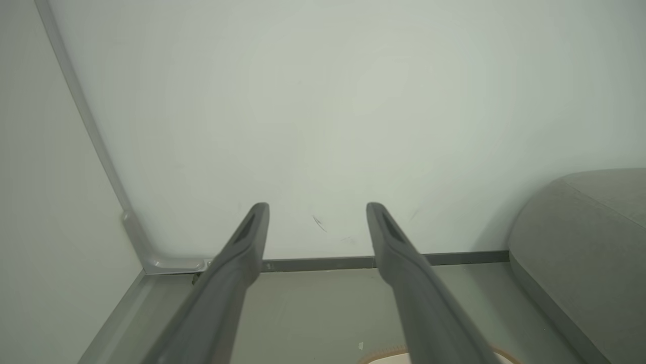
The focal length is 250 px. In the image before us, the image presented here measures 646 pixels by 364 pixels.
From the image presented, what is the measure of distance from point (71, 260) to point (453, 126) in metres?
0.829

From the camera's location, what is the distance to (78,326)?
0.446 metres

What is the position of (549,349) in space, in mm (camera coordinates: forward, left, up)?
(508, -503, -384)

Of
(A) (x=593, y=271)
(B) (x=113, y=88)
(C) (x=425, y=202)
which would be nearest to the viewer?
(A) (x=593, y=271)

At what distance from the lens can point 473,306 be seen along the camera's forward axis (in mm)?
612

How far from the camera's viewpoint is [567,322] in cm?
47.8

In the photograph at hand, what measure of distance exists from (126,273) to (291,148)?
50.4 centimetres

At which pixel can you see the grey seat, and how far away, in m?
(580, 243), 0.448 m

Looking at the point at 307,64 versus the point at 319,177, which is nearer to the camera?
the point at 307,64

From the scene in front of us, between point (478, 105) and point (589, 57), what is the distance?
0.240m

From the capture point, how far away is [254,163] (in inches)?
23.06

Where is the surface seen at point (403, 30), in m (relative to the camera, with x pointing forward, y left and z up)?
(0.462, -0.155, 0.275)

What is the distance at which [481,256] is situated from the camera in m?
0.729

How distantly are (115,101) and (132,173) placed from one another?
0.171 meters

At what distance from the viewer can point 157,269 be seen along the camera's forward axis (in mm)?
638

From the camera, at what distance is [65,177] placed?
456 millimetres

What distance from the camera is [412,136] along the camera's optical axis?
0.560 meters

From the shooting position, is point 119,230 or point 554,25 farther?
point 119,230
